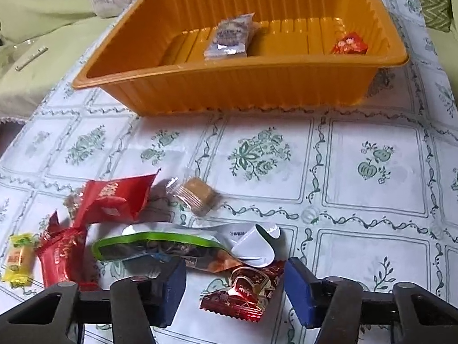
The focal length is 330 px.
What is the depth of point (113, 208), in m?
0.221
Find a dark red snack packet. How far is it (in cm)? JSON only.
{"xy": [60, 250], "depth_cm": 20.2}
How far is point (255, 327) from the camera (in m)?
0.176
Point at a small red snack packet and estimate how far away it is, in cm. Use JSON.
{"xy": [116, 200], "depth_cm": 21.8}
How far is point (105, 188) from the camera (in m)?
0.228
